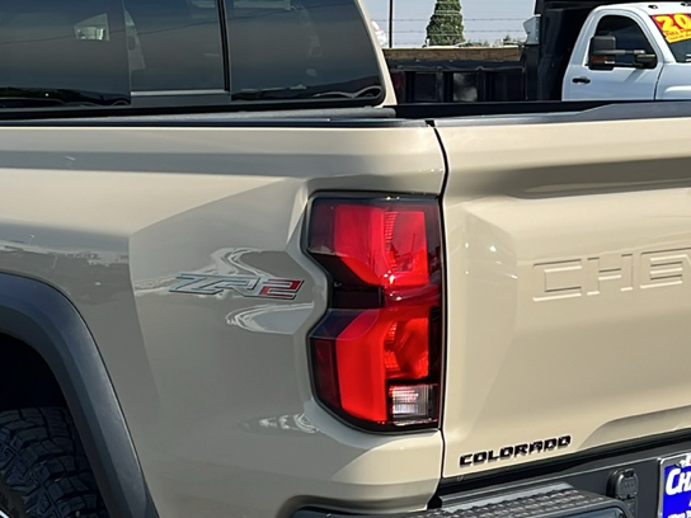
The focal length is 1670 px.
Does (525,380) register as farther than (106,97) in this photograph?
No

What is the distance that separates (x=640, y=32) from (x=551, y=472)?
1601 cm

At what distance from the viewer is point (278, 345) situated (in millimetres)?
3089

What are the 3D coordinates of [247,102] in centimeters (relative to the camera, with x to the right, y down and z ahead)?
(-29, -46, 489)

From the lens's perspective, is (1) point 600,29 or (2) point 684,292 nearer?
(2) point 684,292

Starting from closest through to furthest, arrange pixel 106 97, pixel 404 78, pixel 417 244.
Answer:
pixel 417 244 → pixel 106 97 → pixel 404 78

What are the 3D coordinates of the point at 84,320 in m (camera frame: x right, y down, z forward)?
(-0.54, 0.13, 3.45)

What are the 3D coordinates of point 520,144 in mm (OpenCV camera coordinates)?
(316, -209, 3128)

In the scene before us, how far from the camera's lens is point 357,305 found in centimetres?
302

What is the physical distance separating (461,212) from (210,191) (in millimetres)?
497

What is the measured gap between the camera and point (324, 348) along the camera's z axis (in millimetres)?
3032

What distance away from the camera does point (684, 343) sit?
3458 mm

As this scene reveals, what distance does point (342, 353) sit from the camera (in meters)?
3.02

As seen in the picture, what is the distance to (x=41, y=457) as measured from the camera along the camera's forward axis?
11.6 feet

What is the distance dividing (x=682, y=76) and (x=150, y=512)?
1543 cm

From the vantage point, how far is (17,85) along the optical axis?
4354mm

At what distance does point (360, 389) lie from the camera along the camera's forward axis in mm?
3019

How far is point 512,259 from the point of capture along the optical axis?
3.14 metres

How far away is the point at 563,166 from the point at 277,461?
767 millimetres

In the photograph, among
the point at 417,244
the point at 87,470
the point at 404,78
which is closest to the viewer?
the point at 417,244

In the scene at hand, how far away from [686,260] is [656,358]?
204 mm

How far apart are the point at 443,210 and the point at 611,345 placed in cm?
51

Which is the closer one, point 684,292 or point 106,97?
point 684,292
